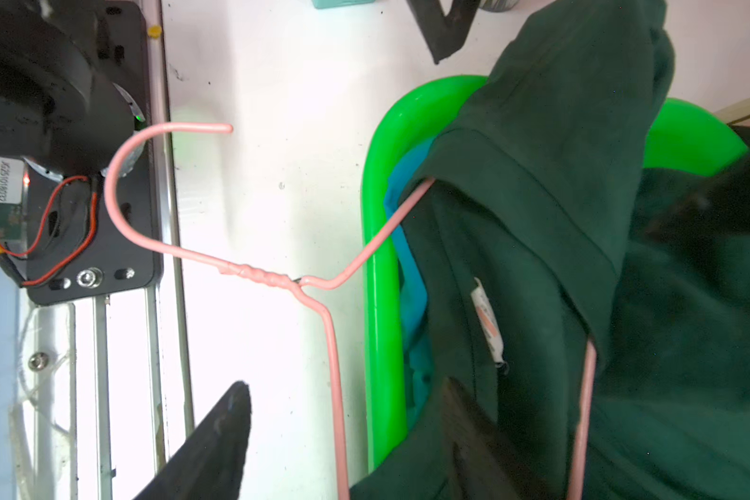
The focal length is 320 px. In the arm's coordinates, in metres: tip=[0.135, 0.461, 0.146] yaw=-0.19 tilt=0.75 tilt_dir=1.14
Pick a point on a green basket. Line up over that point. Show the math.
Green basket: at (376, 275)
Going straight down, the gripper lands at: (307, 344)
Error right in the picture ≈ 0.019 m
Error up in the picture ≈ 0.036 m
Picture right, in the arm's axes = (cos(yaw), sin(yaw)) = (cos(-0.19), sin(-0.19)) = (0.982, -0.189)
Picture up, in the arm's axes = (-sin(yaw), cos(yaw)) = (0.189, 0.982)
Move = error right · picture right + error up · picture up = 0.019 · (0.982, -0.189) + 0.036 · (0.189, 0.982) = (0.025, 0.032) m
New position = tip + move = (0.135, 0.461) + (0.025, 0.032) = (0.160, 0.493) m
Length of the move = √(0.025² + 0.032²) = 0.041 m
Lined up to begin with (within 0.02 m)? 0.041 ≥ 0.02, so no
